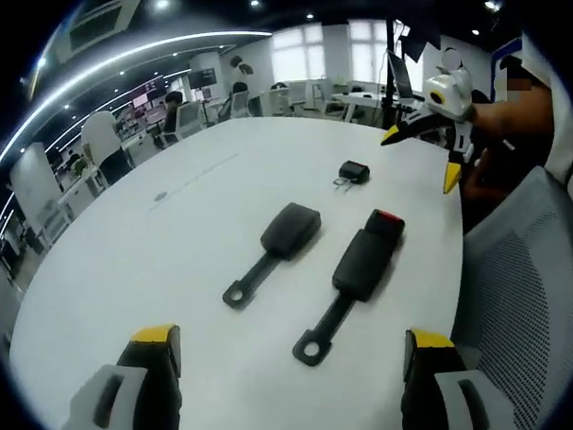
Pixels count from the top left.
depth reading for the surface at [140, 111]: 313.6 centimeters
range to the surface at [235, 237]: 28.4 centimeters
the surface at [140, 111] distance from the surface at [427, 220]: 509.1 centimeters
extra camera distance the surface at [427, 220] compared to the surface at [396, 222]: 4.2 centimeters
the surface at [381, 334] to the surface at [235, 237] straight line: 22.7 centimeters
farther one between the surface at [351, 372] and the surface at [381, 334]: the surface at [381, 334]
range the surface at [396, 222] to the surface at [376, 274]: 8.3 centimeters
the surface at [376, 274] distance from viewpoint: 18.8 centimeters
